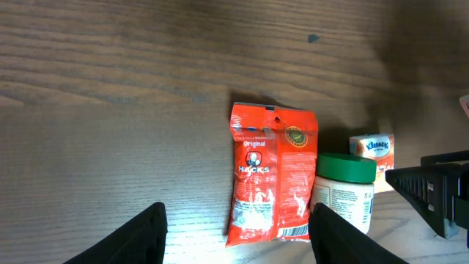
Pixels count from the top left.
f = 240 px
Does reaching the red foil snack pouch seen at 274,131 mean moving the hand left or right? Hmm, right.
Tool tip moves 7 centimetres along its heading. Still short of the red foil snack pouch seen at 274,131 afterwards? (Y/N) Y.
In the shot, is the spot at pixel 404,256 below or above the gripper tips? The spot at pixel 404,256 appears below the gripper tips in the shot.
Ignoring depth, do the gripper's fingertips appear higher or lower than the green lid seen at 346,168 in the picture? In the picture, the gripper's fingertips appear lower than the green lid seen at 346,168.
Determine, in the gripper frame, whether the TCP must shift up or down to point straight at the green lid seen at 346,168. To aim directly at the green lid seen at 346,168, the end effector must shift, in its own frame, down.
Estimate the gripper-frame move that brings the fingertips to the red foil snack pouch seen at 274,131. Shift 4.2 centimetres right, 4.4 centimetres down and 16.8 centimetres forward.
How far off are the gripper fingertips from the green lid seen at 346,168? roughly 19.7 centimetres
